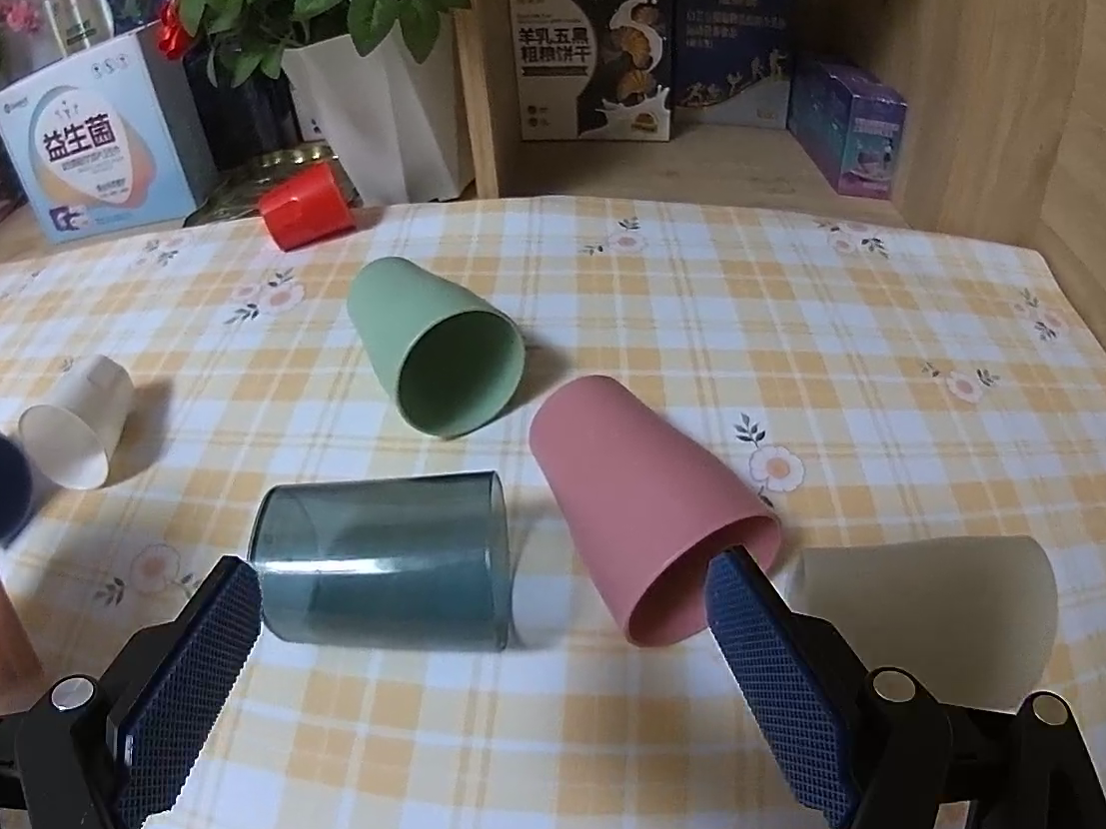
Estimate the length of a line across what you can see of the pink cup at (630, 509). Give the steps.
Actual span ≈ 5.9 cm
Endpoints: (580, 556), (699, 445)
Span in the image = sqrt((699 - 580)^2 + (556 - 445)^2) = 163 px
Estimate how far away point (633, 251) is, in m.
0.428
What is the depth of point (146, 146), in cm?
57.4
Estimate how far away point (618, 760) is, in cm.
19.4
